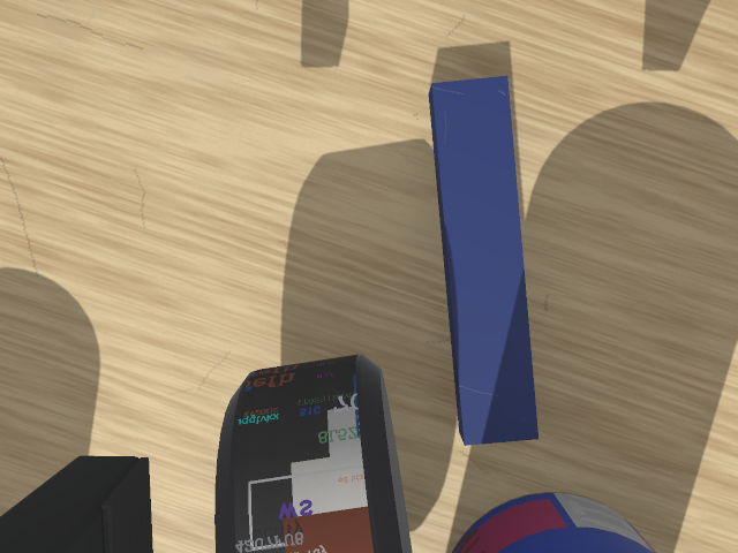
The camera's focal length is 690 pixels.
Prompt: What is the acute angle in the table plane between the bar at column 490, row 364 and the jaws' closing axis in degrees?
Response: 84

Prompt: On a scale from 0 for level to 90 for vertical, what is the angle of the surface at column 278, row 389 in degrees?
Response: 71

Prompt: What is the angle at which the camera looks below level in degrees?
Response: 87

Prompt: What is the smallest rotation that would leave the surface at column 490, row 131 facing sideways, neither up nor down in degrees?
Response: 90

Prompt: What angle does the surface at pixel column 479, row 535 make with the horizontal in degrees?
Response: 90

